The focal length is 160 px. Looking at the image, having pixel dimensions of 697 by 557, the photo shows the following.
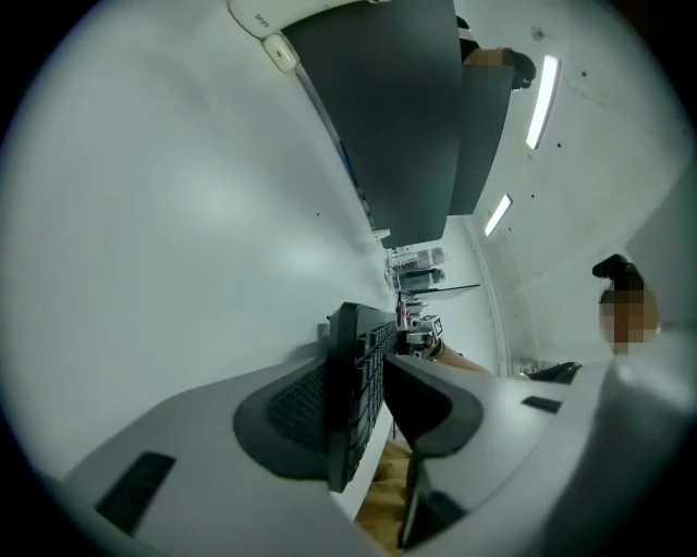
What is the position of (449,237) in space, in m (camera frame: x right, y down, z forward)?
(2.599, -1.002, 3.904)

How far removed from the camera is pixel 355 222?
327 millimetres

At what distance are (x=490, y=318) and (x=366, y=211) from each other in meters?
4.419

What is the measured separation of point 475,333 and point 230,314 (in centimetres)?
451.3

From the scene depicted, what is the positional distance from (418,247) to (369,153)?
410.0cm

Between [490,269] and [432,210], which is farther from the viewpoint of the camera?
[490,269]

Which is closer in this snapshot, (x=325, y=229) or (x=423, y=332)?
(x=325, y=229)

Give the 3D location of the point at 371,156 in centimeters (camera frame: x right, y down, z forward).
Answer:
(4.5, -25.8, 30.6)

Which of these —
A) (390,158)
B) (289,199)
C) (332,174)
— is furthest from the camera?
(390,158)

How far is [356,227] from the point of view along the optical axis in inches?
12.86

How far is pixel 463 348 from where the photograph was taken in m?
3.173

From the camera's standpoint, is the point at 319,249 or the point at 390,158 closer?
the point at 319,249

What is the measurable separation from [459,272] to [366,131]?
428.6cm

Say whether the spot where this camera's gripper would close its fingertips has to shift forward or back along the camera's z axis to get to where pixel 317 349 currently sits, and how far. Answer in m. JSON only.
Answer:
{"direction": "forward", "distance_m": 0.027}

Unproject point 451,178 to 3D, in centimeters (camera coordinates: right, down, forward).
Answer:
(25.2, -24.3, 33.9)

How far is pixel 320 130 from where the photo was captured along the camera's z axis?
20.9 centimetres

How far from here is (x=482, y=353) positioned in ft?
9.888

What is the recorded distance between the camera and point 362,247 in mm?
351

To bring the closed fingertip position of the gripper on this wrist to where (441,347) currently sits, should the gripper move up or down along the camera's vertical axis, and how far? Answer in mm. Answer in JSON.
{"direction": "down", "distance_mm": 190}

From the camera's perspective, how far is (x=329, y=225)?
0.646 ft

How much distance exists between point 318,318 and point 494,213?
4323 mm

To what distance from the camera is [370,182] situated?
37.3 centimetres

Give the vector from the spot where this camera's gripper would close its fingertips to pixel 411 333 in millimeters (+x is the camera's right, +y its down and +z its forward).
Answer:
(175, 124, 357)

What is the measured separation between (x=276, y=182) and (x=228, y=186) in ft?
0.147

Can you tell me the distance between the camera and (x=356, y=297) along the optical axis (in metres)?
0.264

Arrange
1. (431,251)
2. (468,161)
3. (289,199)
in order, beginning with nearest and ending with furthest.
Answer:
(289,199) < (468,161) < (431,251)

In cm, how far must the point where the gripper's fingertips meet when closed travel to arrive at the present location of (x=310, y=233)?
11.3
